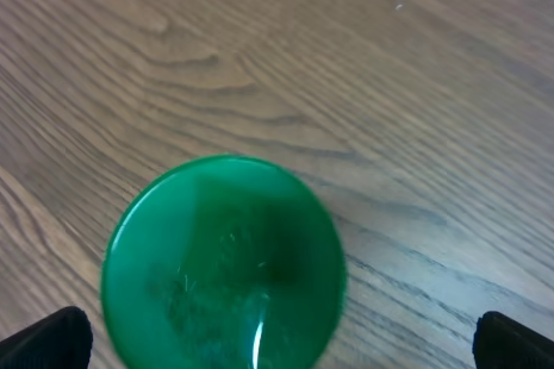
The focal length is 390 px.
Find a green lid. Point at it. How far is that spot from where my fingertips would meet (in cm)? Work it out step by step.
Where the fingertips would meet: pixel (290, 330), depth ≈ 9.5 cm
Green lid: pixel (224, 271), depth ≈ 9.9 cm
Forward = object depth - fingertip depth = 9.9 - 9.5 = 0.4 cm
Right of the fingertips ≈ -1.7 cm
Down from the fingertips ≈ -1.4 cm
Straight-line distance = √(forward² + right² + down²) = √(0.4² + (-1.7)² + (-1.4)²) = 2.2 cm
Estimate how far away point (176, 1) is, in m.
0.227
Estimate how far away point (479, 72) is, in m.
0.195
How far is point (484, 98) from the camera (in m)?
0.192
